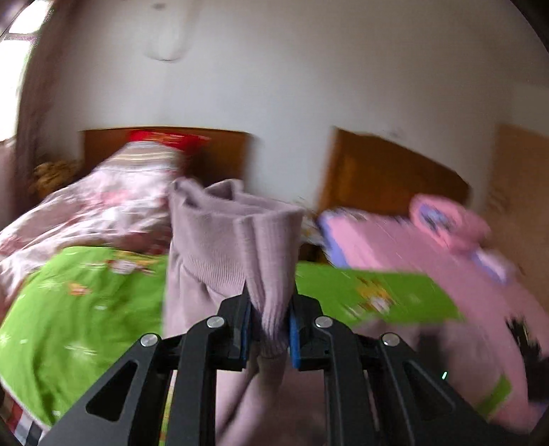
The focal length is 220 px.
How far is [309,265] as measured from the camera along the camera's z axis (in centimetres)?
61.8

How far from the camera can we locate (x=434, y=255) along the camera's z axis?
111.8cm

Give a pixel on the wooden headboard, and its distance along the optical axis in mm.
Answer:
[223,153], 1530 mm

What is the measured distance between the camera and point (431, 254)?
1116 millimetres

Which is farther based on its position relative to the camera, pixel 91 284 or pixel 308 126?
pixel 308 126

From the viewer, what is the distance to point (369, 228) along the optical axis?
130.7 centimetres

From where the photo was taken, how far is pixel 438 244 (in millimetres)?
1302

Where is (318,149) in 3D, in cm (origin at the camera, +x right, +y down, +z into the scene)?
(33.9, -57.1, 162.4)

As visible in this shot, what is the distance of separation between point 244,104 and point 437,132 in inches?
73.06

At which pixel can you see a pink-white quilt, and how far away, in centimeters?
(88,207), 90.5 centimeters

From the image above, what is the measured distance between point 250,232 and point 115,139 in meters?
1.912

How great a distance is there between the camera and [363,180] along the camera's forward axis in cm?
158.5

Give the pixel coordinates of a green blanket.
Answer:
(77, 299)

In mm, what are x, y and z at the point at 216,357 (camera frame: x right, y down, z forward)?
(-19, 45, 62)

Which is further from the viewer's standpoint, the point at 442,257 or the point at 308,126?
the point at 308,126

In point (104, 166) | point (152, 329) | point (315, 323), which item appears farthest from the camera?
point (104, 166)

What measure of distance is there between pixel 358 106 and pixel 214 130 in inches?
44.82

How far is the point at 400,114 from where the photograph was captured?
1539mm

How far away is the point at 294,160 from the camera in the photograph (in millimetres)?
1645

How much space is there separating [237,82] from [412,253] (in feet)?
5.334
